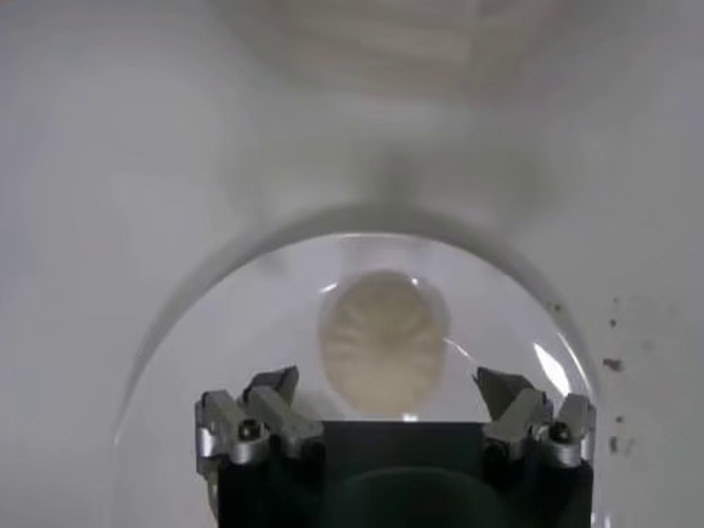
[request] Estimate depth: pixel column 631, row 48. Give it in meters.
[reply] The camera is 0.349 m from pixel column 631, row 48.
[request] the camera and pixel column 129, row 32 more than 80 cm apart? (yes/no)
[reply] no
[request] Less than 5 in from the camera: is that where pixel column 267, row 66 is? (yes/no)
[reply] no
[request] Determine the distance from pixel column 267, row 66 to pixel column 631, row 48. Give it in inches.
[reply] About 10.8 in apart.
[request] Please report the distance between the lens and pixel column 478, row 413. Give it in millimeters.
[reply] 314 mm.
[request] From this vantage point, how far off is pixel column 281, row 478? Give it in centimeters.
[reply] Roughly 13.5 cm.
